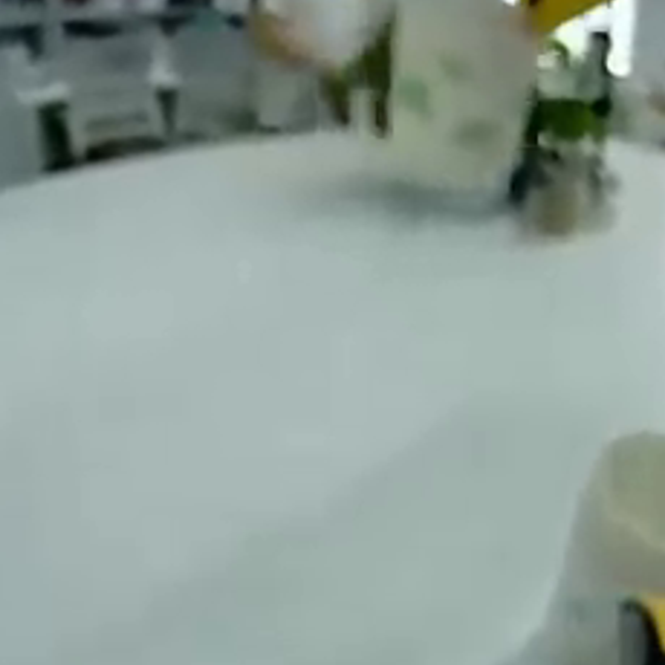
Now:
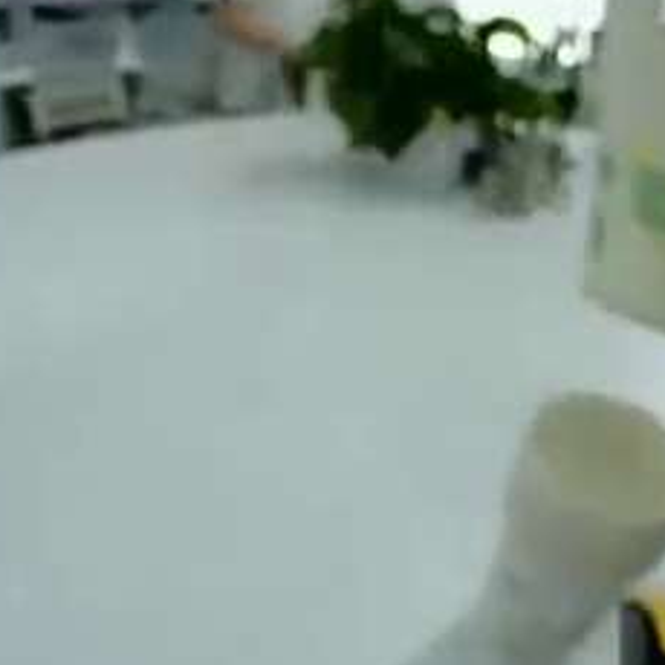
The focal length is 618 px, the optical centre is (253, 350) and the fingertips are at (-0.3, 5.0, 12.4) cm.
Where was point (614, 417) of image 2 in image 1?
out of view
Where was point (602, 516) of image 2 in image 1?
out of view
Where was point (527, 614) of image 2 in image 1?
[591, 640]
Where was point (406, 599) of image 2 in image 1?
[473, 628]
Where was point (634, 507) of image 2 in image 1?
out of view
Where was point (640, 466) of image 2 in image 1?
out of view
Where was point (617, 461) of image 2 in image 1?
out of view
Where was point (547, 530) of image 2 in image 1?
[611, 560]
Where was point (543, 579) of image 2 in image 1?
[606, 606]
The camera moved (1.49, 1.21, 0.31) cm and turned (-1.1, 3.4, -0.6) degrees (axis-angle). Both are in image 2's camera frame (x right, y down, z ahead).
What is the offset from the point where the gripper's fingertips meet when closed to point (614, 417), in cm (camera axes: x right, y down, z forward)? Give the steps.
Same point in image 1: out of view, so can't triangulate
Depth by eye ≈ 20.7 cm
Right of the camera ≈ 13.9 cm
Down from the camera ≈ 2.6 cm
Offset = (right, down, depth) - fingertips = (13.9, 2.6, 20.7) - (-0.3, 5.0, 12.4) = (14.2, -2.4, 8.3) cm
Between the fingers? no
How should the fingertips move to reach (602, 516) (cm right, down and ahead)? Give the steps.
Same point in image 1: out of view, so can't triangulate
Depth by eye ≈ 17.0 cm
Right of the camera ≈ 11.2 cm
Down from the camera ≈ 5.3 cm
Offset = (right, down, depth) - fingertips = (11.2, 5.3, 17.0) - (-0.3, 5.0, 12.4) = (11.5, 0.3, 4.6) cm
Between the fingers? no
